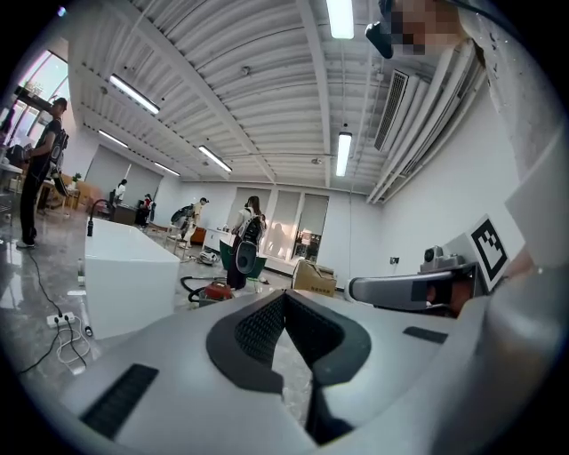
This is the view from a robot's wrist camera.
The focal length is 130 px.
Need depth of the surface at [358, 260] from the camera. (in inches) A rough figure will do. About 125 in
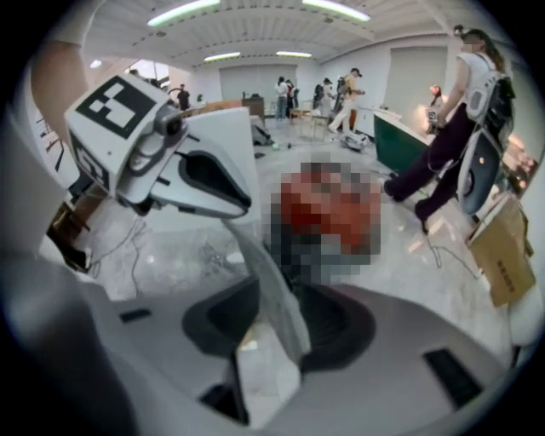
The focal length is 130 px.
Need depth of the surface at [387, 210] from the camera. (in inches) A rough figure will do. About 31 in
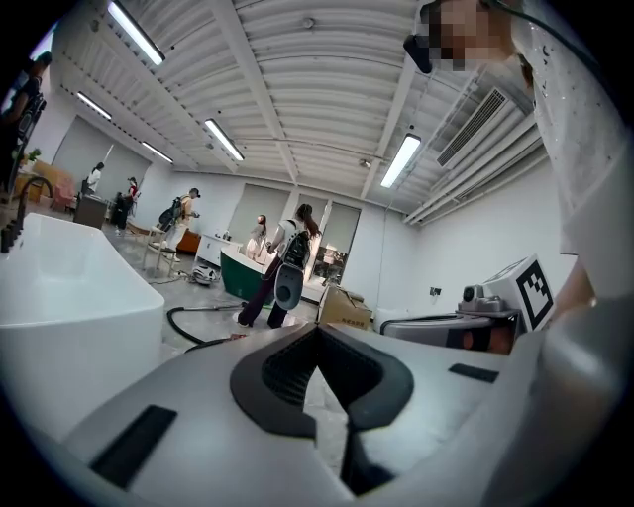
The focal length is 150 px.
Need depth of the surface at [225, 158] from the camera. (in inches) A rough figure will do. About 126 in
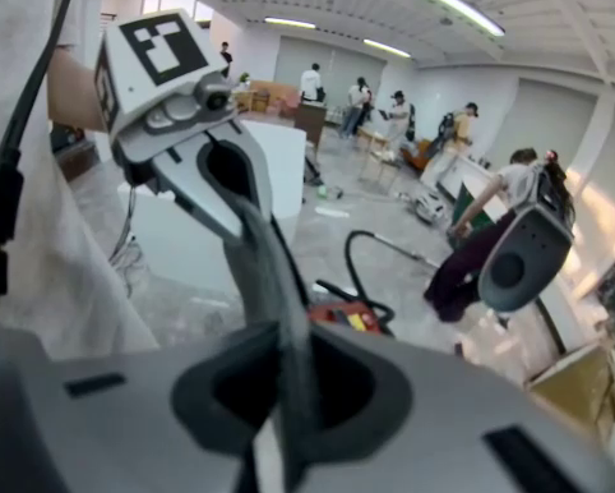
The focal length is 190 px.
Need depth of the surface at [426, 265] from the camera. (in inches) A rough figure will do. About 61 in
